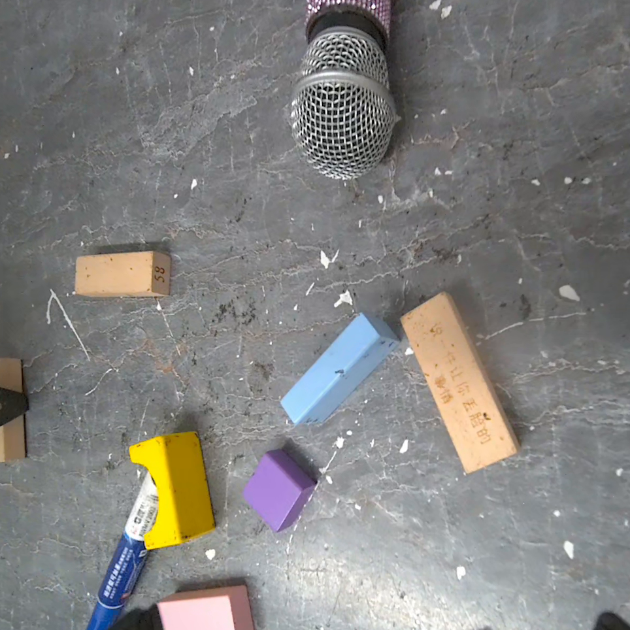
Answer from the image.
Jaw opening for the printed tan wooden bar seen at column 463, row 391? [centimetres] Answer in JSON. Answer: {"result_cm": 2.5}
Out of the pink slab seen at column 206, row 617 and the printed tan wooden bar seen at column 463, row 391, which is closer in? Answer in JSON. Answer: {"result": "printed tan wooden bar"}
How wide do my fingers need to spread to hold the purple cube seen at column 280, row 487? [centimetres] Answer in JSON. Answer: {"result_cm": 3.3}
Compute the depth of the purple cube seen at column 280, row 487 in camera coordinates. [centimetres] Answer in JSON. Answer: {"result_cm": 23.3}
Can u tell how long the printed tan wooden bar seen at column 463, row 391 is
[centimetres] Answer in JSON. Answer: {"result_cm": 7.4}
